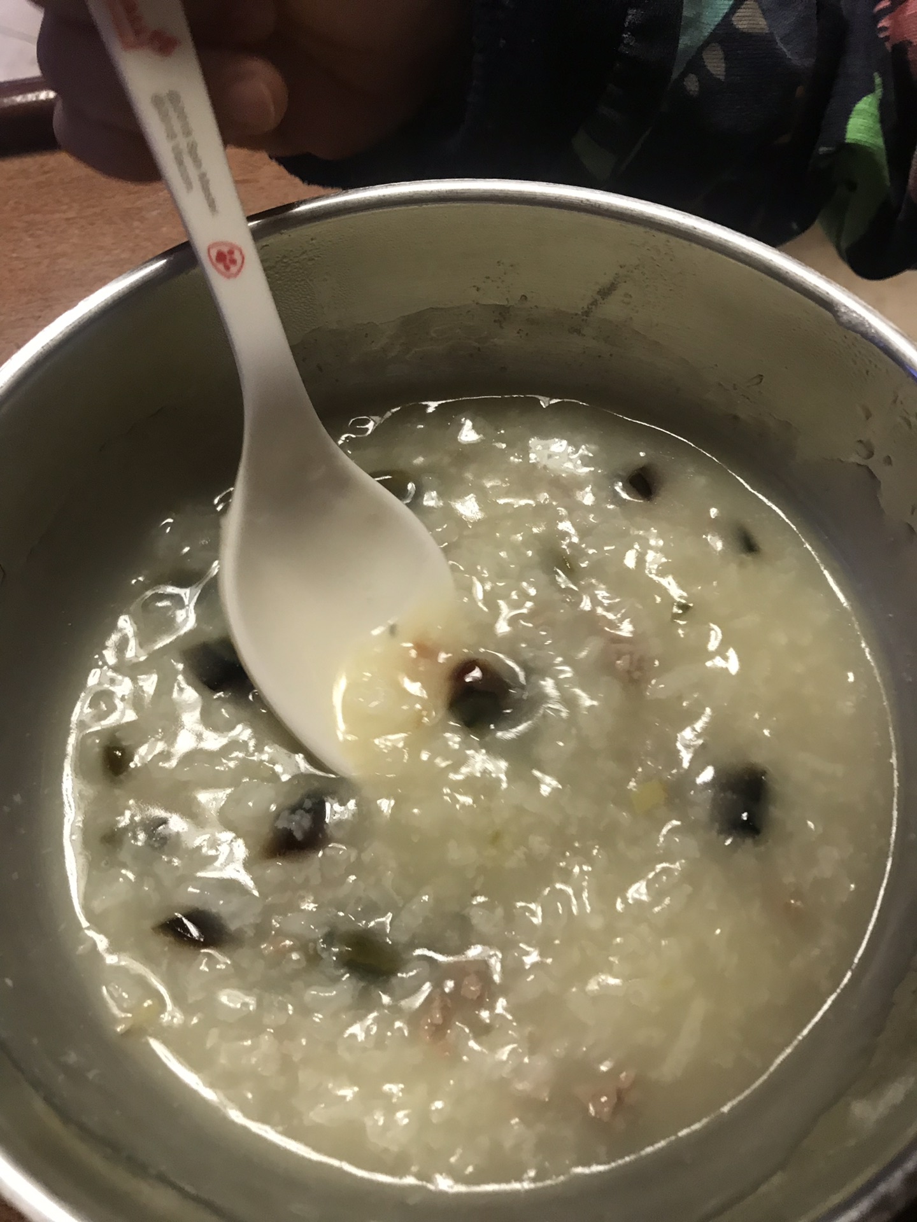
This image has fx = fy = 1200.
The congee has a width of 141 millimetres.
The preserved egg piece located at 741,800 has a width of 10 millimetres.
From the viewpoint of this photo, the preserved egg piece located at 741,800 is 202 millimetres away.
